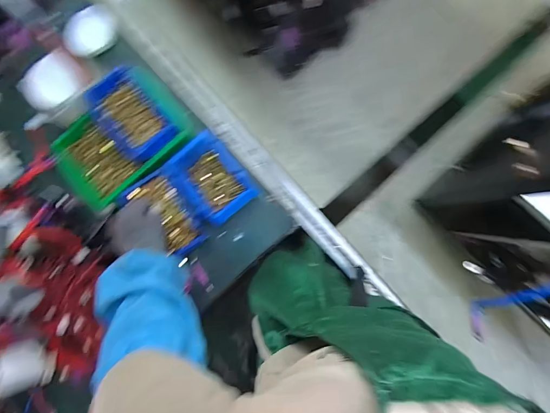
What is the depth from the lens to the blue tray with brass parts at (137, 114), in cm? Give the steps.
Edge pixels: (99, 80), (159, 150)
Actual size across the view ≈ 18.1 cm
Apparent size = √((159 − 99)² + (150 − 80)²) = 92 px
Focal length ≈ 300 px
Depth = focal length × actual size ÷ apparent size = 300 × 18.1 ÷ 92 = 59.0 cm
